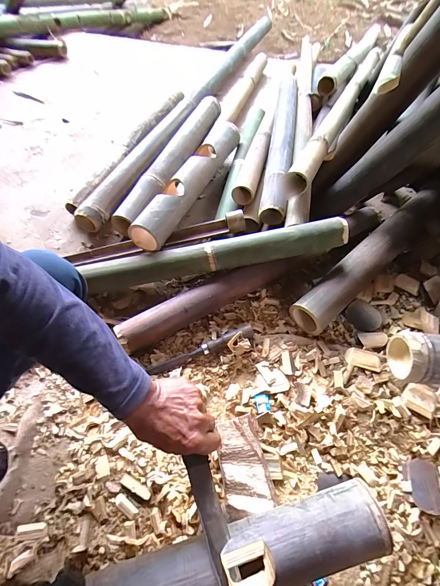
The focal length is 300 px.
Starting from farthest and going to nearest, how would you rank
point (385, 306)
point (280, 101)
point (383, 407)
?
point (280, 101), point (385, 306), point (383, 407)

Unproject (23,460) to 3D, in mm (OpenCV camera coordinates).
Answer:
(-328, 280, 505)

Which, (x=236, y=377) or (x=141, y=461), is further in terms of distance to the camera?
(x=236, y=377)

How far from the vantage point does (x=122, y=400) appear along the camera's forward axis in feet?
1.205

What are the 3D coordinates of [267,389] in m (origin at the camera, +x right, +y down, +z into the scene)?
(0.088, 0.179, 0.558)

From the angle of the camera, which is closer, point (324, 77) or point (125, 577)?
point (125, 577)

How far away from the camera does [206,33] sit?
1.855m

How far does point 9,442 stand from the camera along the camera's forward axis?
1.709 ft

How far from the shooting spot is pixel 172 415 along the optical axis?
387 millimetres

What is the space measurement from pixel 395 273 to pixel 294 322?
11.22 inches

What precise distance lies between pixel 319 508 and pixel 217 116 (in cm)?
106.7

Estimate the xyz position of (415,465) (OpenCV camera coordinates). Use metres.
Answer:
(0.320, 0.281, 0.487)

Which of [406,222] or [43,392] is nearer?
[43,392]

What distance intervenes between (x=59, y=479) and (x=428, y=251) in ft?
3.050

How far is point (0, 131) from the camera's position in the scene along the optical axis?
0.986m

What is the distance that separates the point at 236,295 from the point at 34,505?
1.591ft

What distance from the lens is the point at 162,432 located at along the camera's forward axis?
37.8cm

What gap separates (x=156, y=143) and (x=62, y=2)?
45.71 inches

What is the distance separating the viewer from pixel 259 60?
1.230 metres

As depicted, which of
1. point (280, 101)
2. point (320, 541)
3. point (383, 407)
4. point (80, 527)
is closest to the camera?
point (320, 541)

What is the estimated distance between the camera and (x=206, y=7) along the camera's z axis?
2.004 meters

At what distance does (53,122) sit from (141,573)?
1.233 m

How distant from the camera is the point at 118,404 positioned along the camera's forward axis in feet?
1.204
